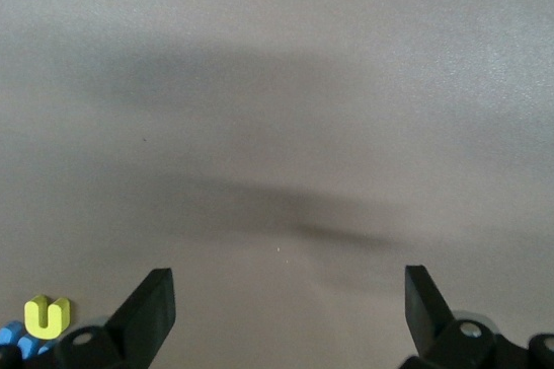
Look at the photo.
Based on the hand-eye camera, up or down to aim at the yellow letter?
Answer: down
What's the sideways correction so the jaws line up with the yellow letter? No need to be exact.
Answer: left: 0.16 metres
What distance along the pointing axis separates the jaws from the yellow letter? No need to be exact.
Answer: about 0.07 metres
